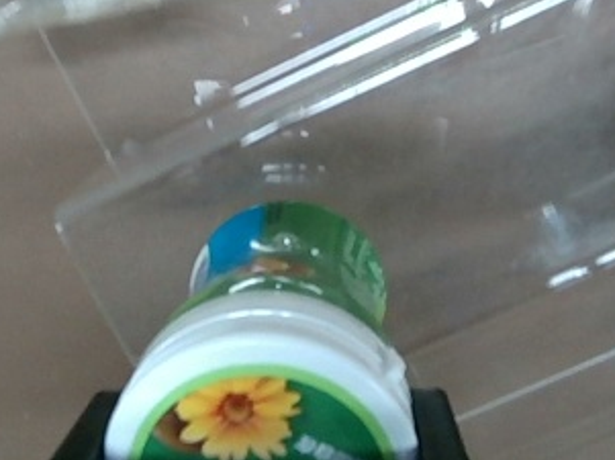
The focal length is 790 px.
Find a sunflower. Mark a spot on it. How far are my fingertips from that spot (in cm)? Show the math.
Where the fingertips would meet: pixel (276, 421), depth ≈ 15.5 cm
Sunflower: pixel (238, 416), depth ≈ 13.1 cm
Forward = object depth − fingertip depth = 13.1 − 15.5 = -2.4 cm
Right of the fingertips ≈ -0.5 cm
Down from the fingertips ≈ -0.9 cm
Distance = √(forward² + right² + down²) = √((-2.4)² + (-0.5)² + (-0.9)²) = 2.6 cm
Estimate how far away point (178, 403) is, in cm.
13.0
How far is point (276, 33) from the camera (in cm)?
28.7
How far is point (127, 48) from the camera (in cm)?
28.8
